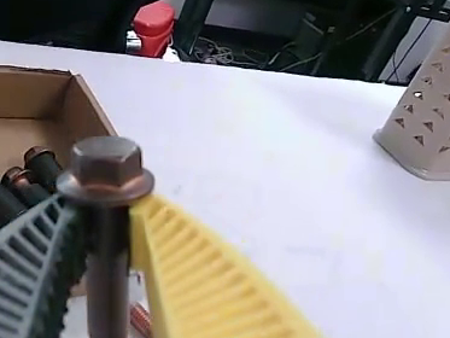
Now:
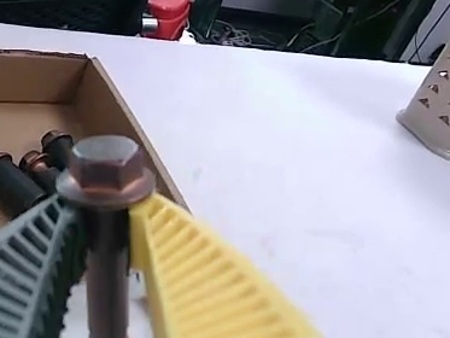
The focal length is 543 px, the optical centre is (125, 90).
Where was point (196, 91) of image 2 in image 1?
[178, 108]
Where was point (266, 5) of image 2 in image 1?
[248, 23]
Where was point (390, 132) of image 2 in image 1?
[367, 151]
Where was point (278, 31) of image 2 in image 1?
[260, 50]
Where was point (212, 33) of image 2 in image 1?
[196, 50]
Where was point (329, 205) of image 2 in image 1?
[307, 223]
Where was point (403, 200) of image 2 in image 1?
[379, 219]
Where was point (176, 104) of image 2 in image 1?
[158, 121]
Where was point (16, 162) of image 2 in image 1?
out of view
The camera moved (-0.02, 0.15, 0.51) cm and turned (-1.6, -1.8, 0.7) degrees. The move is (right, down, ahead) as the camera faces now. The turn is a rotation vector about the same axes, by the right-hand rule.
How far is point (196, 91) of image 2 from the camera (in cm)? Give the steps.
In image 1: (178, 108)
Lens distortion: small
Corrected for the turn = (178, 108) rotated by (1.6, 1.8, -0.7) degrees = (195, 92)
Parallax in x = 195 - 196 = -1 px, too small to triangulate
Depth by eye ≈ 50.5 cm
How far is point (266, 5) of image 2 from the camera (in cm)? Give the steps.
In image 1: (248, 23)
Lens distortion: small
Corrected for the turn = (248, 23) rotated by (1.6, 1.8, -0.7) degrees = (266, 5)
Parallax in x = 266 - 266 = 0 px, too small to triangulate
Depth by eye ≈ 272.5 cm
